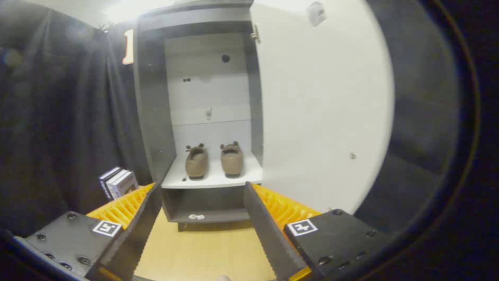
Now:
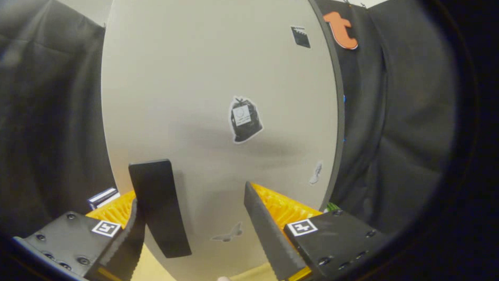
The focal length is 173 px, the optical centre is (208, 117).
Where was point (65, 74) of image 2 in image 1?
[71, 75]
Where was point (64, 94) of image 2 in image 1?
[71, 92]
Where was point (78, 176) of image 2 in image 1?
[88, 159]
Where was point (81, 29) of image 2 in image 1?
[81, 32]
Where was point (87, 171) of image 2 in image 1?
[94, 155]
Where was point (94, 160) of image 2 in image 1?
[100, 144]
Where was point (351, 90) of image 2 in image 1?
hidden
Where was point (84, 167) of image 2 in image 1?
[92, 151]
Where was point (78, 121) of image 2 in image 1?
[85, 113]
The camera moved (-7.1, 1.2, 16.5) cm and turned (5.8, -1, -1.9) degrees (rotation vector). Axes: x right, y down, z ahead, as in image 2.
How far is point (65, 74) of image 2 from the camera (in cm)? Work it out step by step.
In image 1: (71, 75)
Lens distortion: too large to triangulate
Depth by eye ≈ 56.7 cm
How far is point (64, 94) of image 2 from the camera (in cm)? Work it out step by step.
In image 1: (71, 92)
Lens distortion: too large to triangulate
Depth by eye ≈ 56.6 cm
